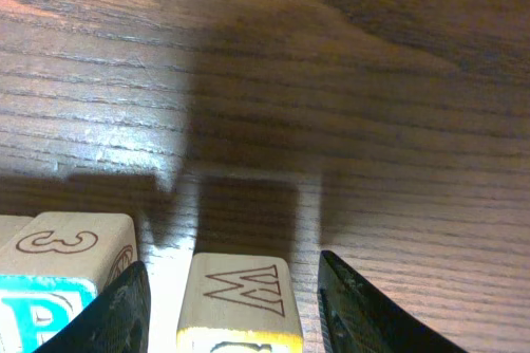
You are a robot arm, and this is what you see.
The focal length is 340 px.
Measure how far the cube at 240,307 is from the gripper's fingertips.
About 11 mm
